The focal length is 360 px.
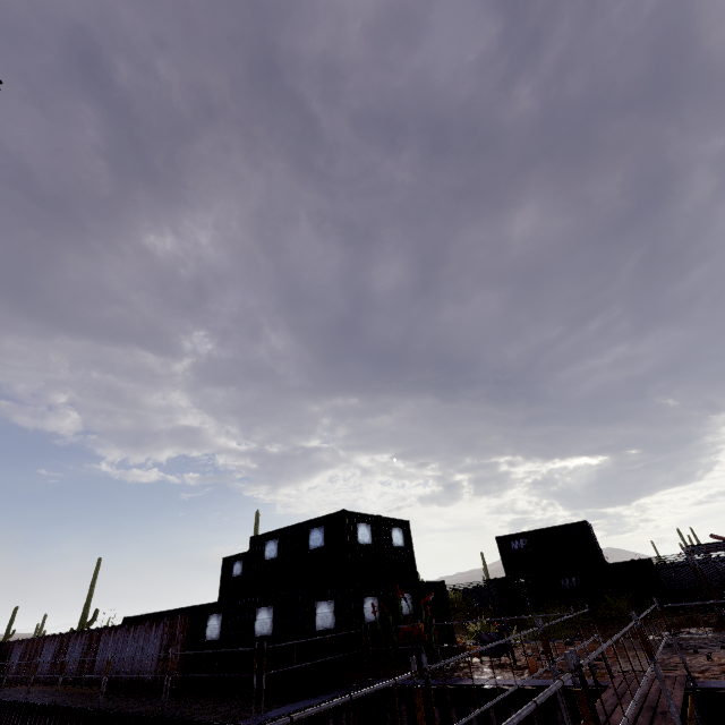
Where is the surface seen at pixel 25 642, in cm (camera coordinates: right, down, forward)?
(-2207, 1836, 2373)

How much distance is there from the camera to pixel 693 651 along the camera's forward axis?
31.5 feet

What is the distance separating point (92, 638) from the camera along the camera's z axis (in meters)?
18.4

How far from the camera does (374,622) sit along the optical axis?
1345cm

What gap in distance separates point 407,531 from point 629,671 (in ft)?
32.4

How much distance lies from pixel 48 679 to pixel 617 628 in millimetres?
29663

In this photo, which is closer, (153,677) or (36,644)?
(153,677)

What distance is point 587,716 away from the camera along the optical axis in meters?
2.66

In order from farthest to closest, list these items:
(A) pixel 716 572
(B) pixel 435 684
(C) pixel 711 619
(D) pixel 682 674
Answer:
(A) pixel 716 572, (C) pixel 711 619, (B) pixel 435 684, (D) pixel 682 674

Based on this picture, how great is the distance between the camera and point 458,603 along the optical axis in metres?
26.2

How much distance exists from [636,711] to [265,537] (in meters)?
14.4

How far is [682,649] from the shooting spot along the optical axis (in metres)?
10.2

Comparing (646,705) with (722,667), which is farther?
(722,667)

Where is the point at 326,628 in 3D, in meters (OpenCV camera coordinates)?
(-1.16, 8.64, 11.79)

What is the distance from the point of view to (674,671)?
8141mm

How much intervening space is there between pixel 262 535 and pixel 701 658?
1539cm

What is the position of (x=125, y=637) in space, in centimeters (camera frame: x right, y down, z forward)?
(-1083, 1254, 1655)

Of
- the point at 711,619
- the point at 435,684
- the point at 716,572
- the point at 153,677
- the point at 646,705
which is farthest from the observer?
the point at 716,572

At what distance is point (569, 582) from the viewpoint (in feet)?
72.9

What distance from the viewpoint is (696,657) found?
8922 millimetres

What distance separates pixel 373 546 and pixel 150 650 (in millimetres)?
10171

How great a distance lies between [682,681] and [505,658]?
6.40m

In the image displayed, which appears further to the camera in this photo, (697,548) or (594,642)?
(697,548)
